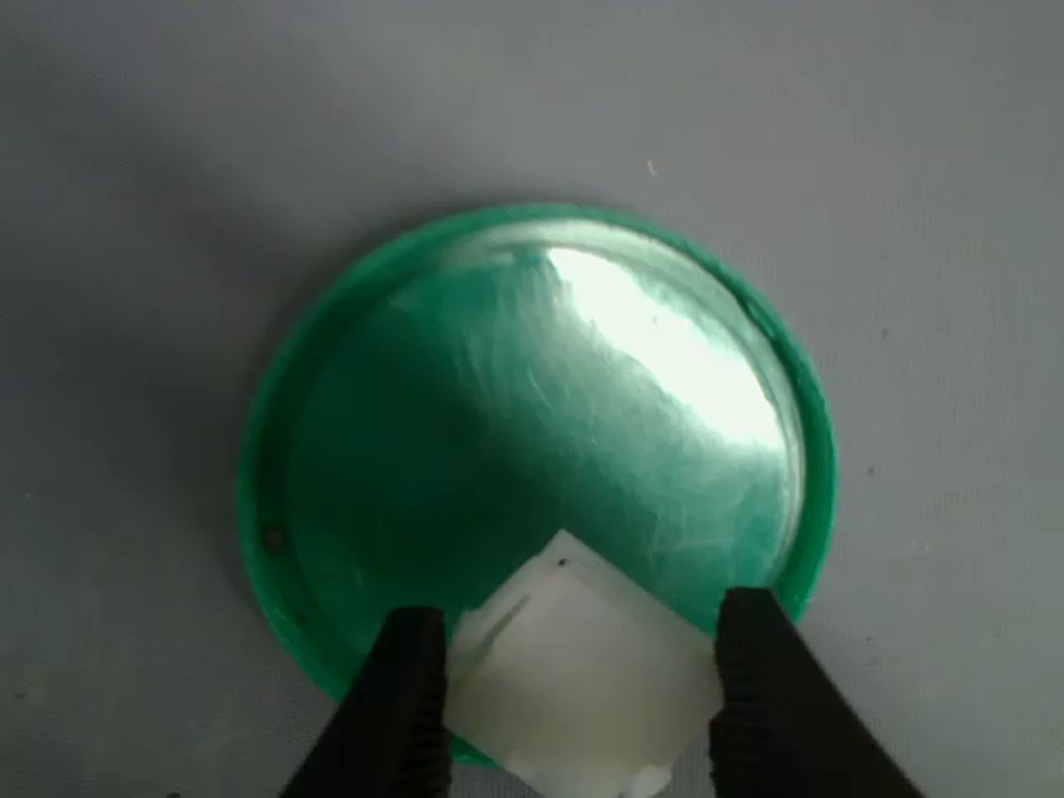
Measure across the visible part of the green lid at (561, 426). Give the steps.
True size ≈ 8.8 cm
Edge pixels: (239, 484), (815, 381)
Apparent size = √((815 − 239)² + (484 − 381)²) = 585 px
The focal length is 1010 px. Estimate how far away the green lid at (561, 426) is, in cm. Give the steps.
Distance from the camera = focal length × true size / apparent size = 1010 × 8.8 / 585 = 15.2 cm
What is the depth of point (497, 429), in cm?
15.5
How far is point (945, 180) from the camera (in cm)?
15.3
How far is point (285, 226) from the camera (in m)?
0.15
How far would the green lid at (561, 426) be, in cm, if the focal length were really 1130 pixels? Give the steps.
Distance from the camera = focal length × true size / apparent size = 1130 × 8.8 / 585 = 17.0 cm
